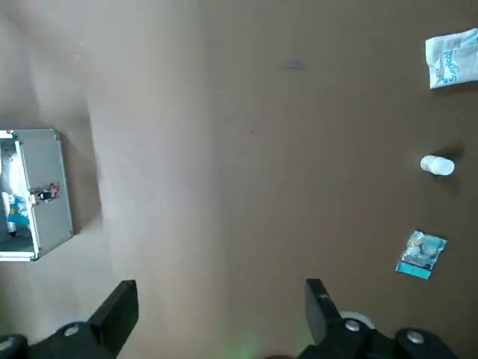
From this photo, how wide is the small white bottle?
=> 33mm
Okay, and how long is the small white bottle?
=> 62mm
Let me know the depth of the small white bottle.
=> 542mm
